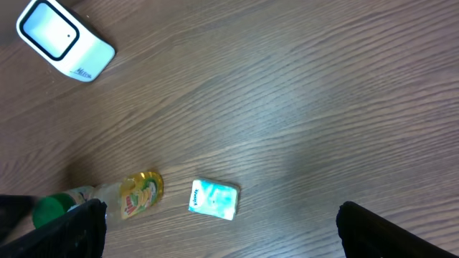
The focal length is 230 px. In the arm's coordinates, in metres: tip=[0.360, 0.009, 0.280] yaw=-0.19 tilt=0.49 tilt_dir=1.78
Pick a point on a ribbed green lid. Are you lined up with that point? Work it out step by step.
Ribbed green lid: at (53, 205)
Where the gripper would land: (264, 152)
Offset right in the image ≈ -0.325 m
Offset up in the image ≈ -0.084 m
Image right, in the arm's axes = (cos(yaw), sin(yaw)) = (cos(-0.19), sin(-0.19)) = (0.982, -0.189)
Image up, in the arm's axes = (-sin(yaw), cos(yaw)) = (0.189, 0.982)
Move = offset right * image right + offset up * image up = -0.325 * (0.982, -0.189) + (-0.084) * (0.189, 0.982) = (-0.335, -0.021) m
Goal = tip + move = (0.360, 0.009) + (-0.335, -0.021) = (0.025, -0.012) m
Length of the move = sqrt((-0.335)^2 + (-0.021)^2) = 0.336 m
Lined up (within 0.02 m)? 0.336 >= 0.02, so no
